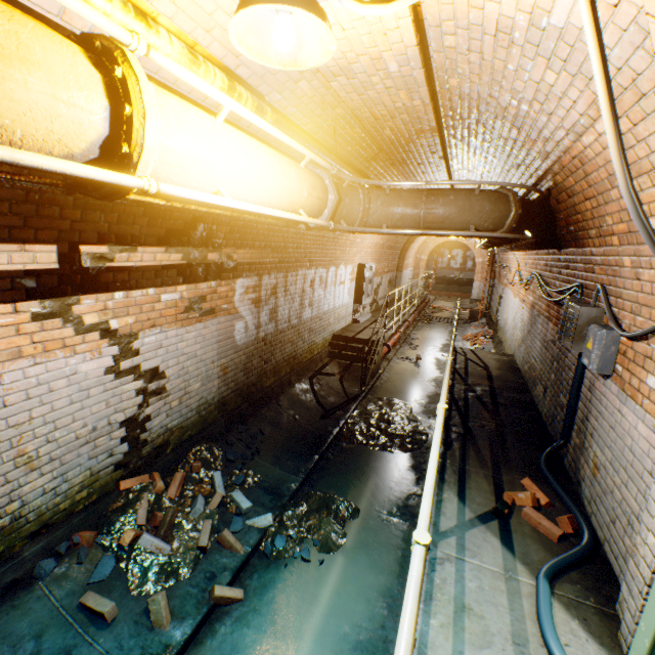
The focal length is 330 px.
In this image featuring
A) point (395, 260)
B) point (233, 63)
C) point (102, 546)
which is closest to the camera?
point (233, 63)

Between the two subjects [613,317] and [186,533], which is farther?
[186,533]

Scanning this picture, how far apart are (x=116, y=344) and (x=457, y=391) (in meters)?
5.16

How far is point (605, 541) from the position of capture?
108 inches

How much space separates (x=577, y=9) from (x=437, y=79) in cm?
150

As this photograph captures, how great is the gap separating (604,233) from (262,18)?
10.6 feet

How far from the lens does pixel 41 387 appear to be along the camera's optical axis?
2783 mm

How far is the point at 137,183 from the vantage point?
1.29 m

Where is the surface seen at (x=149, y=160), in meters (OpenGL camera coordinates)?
(-0.72, 0.68, -1.34)

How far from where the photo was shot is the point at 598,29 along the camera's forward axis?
3.93ft

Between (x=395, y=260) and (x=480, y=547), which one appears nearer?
(x=480, y=547)

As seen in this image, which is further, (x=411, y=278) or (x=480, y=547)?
(x=411, y=278)

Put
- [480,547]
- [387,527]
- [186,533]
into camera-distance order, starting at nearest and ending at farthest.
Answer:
[480,547] < [186,533] < [387,527]

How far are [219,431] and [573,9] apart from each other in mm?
5394

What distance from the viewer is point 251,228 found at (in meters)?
4.80

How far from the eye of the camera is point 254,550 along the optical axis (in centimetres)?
362

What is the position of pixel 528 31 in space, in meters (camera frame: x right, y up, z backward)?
(1.18, 1.73, -1.92)

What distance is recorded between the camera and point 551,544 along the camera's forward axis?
2.76 m

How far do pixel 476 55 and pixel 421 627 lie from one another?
3.96m

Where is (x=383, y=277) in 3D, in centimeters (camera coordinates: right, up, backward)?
(241, 215, -1416)

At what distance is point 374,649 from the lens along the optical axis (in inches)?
111

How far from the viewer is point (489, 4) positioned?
187cm

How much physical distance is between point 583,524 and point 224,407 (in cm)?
453
